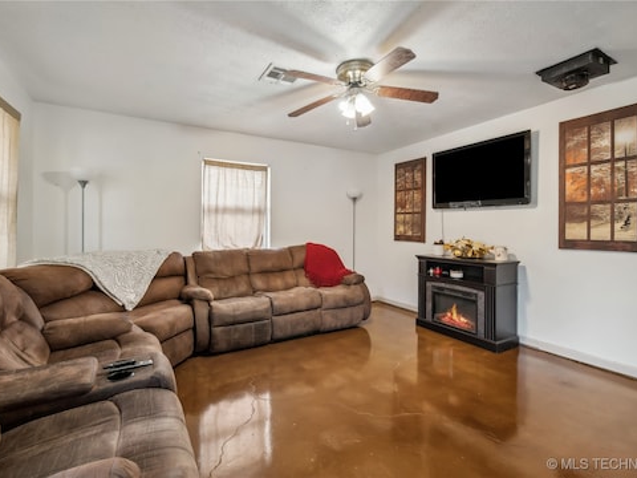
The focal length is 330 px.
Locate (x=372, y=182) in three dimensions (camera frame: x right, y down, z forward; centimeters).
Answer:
(95, -99, 567)

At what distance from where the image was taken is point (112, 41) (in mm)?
2317

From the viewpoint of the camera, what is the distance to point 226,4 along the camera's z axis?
190cm

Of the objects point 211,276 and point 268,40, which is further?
point 211,276

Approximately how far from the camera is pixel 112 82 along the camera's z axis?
9.80 ft

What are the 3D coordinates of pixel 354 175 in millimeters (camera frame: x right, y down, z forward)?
(624, -1068, 5495)

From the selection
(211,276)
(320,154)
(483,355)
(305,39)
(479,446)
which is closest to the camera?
(479,446)

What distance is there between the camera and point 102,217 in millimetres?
3793

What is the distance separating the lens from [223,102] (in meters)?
3.38

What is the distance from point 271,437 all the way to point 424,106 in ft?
10.7

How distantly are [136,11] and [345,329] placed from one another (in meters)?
3.55

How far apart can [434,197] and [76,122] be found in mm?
4412

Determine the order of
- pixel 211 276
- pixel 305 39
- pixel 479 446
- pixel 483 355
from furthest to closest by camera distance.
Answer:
pixel 211 276 → pixel 483 355 → pixel 305 39 → pixel 479 446

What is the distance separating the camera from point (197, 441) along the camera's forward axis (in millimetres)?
1923

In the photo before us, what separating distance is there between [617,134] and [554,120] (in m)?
0.60

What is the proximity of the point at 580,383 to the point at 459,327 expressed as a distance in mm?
1205

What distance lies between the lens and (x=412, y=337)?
374 centimetres

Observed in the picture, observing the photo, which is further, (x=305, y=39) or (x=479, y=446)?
(x=305, y=39)

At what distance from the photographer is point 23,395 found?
52.9 inches

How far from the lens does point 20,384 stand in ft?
4.54

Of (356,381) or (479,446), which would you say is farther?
(356,381)

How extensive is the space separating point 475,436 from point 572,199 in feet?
8.13

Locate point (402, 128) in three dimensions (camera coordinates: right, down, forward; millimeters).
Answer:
(1089, -1426, 4165)
